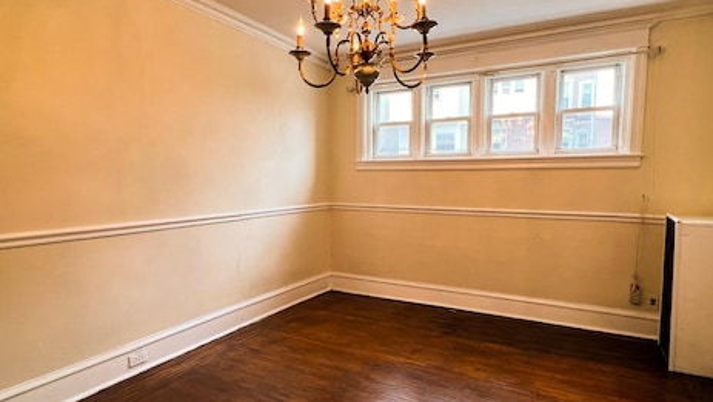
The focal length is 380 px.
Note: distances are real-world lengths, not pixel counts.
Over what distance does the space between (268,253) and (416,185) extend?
1.69 metres

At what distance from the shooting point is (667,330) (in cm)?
267

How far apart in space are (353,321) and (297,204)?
1373 mm

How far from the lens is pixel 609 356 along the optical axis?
2.81 metres

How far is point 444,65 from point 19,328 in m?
3.84

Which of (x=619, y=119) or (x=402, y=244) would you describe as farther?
(x=402, y=244)

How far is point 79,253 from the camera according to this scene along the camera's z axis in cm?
237

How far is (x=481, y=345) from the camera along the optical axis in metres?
3.05

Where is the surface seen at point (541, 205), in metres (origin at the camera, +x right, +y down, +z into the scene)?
(1.73, 0.05, 3.52)

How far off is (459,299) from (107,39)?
3625 mm

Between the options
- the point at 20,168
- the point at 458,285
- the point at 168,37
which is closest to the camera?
the point at 20,168

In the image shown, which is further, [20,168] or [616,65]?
[616,65]

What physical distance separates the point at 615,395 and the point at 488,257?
1629mm

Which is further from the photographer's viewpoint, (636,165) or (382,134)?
(382,134)

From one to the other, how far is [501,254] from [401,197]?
1202mm

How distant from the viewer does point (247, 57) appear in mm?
3464

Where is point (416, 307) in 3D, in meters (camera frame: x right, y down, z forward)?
(0.65, 1.13, 4.02)

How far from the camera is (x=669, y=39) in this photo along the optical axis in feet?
9.84

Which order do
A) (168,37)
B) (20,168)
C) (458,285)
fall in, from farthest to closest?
(458,285), (168,37), (20,168)

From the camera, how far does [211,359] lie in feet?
9.39

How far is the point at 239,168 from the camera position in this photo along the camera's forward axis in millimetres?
3427

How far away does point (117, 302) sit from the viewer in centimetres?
256

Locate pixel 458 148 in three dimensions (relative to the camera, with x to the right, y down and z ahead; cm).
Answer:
(107, -54, 400)
